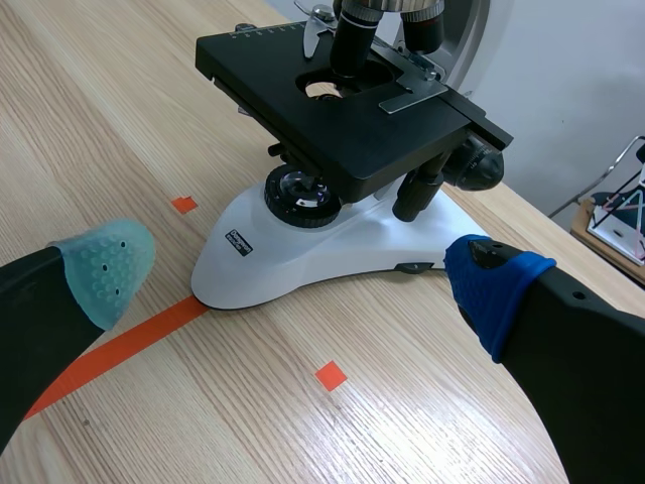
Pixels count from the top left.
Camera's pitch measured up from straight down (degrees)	41°
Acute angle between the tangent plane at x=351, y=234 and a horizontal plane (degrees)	42°
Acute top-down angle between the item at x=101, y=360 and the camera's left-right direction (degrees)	43°
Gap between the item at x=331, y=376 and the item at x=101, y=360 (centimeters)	10.4 cm
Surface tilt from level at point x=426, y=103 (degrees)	1°
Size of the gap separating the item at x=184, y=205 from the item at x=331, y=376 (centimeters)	19.6 cm
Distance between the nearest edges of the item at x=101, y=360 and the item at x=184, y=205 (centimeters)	9.6 cm
